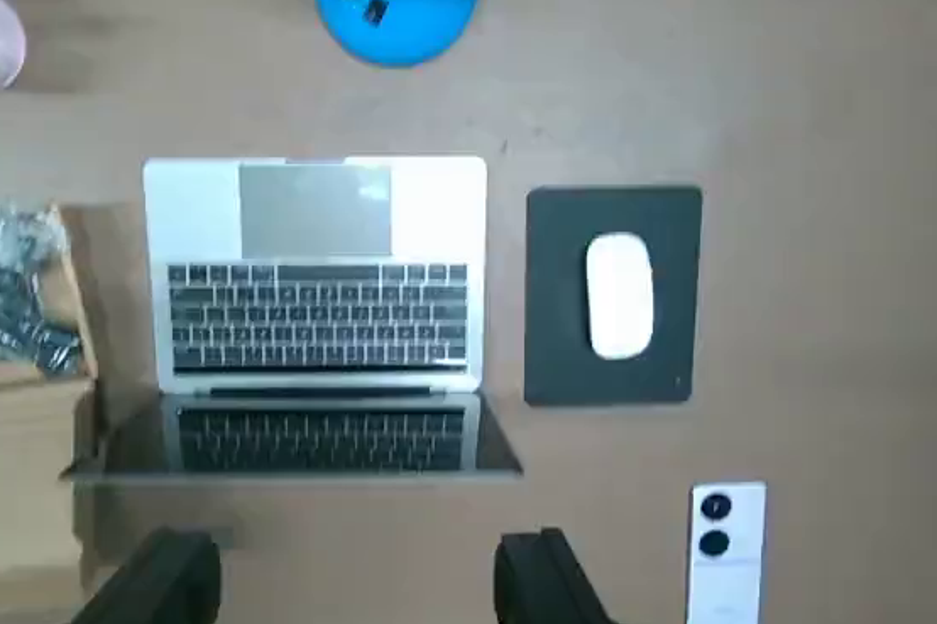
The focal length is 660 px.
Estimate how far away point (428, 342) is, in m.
0.616
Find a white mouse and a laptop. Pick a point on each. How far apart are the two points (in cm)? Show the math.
White mouse: at (619, 264), depth ≈ 58.7 cm
Laptop: at (318, 286), depth ≈ 60.4 cm
Difference across the image ≈ 27.3 cm
Depth difference = 60.4 − 58.7 = 1.7 cm
Straight-line distance = √(difference across the image² + depth difference²) = √(27.3² + 1.7²) = 27.4 cm
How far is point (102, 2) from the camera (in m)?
0.557
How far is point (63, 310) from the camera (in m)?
0.604
